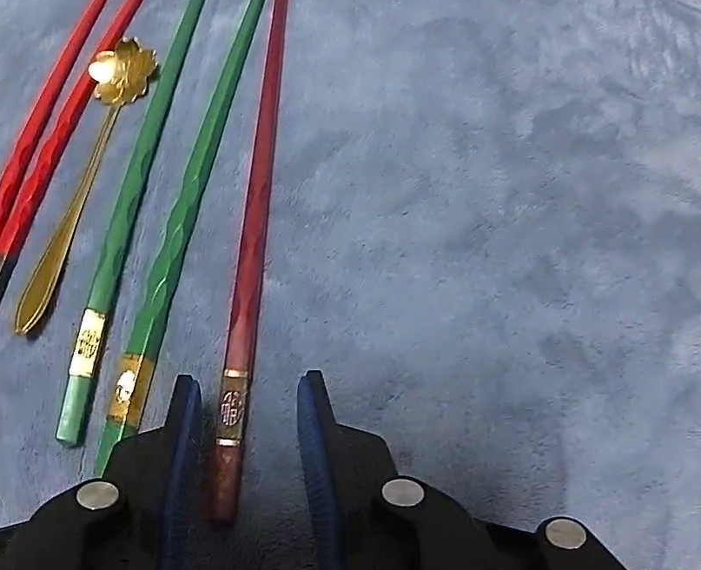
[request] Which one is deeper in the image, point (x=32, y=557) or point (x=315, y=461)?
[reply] Point (x=315, y=461).
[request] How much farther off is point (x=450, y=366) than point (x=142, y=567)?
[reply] About 0.078 meters.
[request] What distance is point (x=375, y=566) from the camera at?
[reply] Close to 0.070 meters.
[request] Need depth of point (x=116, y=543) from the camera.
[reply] It's roughly 0.068 meters from the lens.
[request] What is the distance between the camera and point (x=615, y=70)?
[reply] Close to 0.190 meters.
